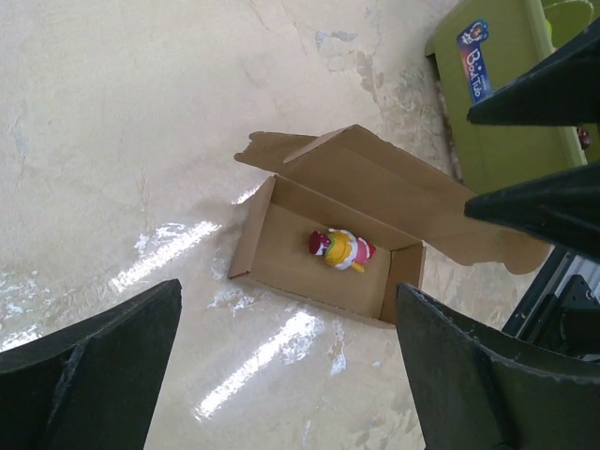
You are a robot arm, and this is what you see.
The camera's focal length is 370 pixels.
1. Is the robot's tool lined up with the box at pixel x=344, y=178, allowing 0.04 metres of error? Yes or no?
No.
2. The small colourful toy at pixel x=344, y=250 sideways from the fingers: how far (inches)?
right 1.8
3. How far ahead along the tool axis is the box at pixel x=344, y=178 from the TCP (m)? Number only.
0.146
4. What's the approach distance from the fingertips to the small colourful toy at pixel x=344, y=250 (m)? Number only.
0.141
